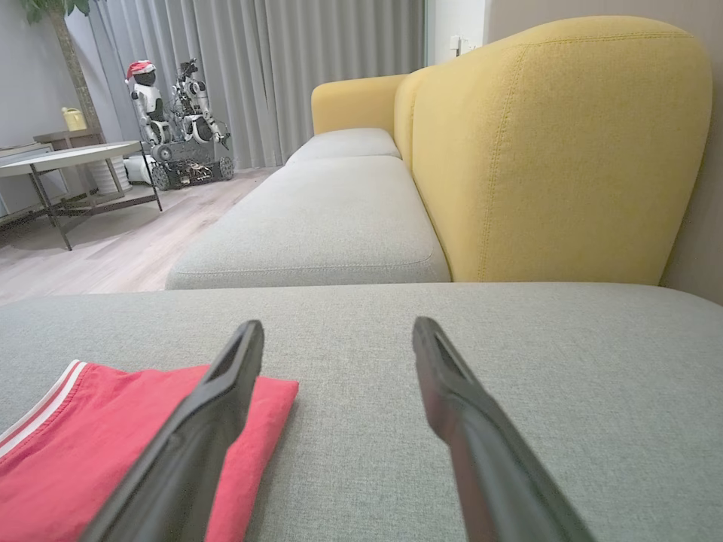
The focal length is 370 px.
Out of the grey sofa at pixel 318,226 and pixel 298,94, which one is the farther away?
Pixel 298,94
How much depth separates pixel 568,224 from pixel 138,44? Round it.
Around 2.8 metres
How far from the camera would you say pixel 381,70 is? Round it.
Around 3.5 metres
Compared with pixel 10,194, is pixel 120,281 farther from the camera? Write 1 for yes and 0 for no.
0
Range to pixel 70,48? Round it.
Around 2.9 metres
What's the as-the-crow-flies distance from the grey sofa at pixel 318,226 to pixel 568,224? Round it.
Around 0.4 metres
